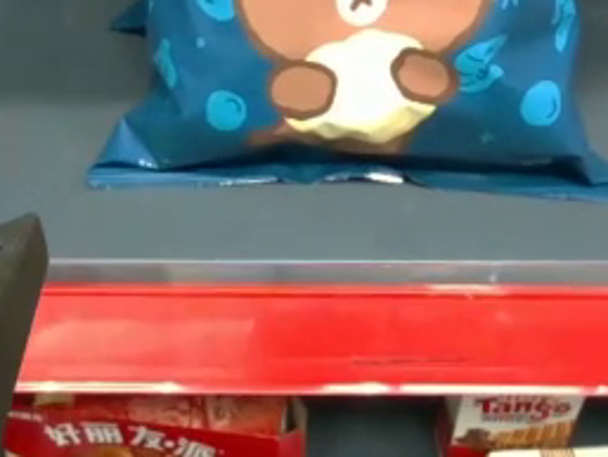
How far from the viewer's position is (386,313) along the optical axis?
27.8cm

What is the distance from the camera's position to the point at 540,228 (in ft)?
0.978

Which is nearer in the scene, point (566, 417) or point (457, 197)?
point (457, 197)

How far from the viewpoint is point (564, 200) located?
0.310 meters

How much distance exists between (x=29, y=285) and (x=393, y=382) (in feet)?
0.622

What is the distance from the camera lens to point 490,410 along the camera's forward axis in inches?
24.27

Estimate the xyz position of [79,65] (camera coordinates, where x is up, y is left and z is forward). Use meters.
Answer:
(0.082, 0.113, 0.391)

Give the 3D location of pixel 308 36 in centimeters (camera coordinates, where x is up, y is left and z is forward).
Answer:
(6.6, -0.2, 27.1)

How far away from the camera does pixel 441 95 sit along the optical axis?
0.279m

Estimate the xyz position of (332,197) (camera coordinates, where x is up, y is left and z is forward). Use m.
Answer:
(0.012, -0.011, 0.310)

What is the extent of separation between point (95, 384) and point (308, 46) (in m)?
0.144

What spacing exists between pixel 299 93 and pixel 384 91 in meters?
0.030

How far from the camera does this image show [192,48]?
27.9 cm

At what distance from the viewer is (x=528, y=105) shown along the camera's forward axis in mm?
285

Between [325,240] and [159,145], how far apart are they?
2.99 inches

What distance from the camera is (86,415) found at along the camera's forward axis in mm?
593

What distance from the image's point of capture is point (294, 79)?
276 millimetres

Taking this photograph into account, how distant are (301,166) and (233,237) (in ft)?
0.148

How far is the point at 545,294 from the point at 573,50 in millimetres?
93

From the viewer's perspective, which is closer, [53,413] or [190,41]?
[190,41]
